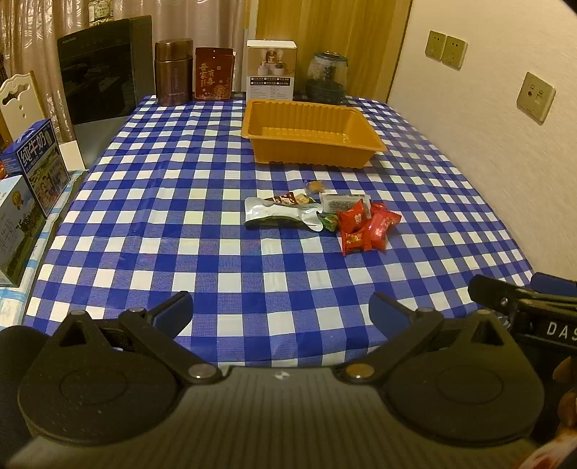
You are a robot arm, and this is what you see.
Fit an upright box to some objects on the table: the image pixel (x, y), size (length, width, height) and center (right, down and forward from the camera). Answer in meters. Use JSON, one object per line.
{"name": "red candy wrapper", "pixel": [360, 239], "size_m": [0.045, 0.027, 0.019], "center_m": [0.095, 0.009, 0.371]}
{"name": "green wrapped candy", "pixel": [330, 221], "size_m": [0.029, 0.026, 0.018], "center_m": [0.059, -0.014, 0.388]}
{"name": "silver snack packet", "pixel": [258, 210], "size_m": [0.111, 0.042, 0.016], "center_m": [-0.008, -0.028, 0.391]}

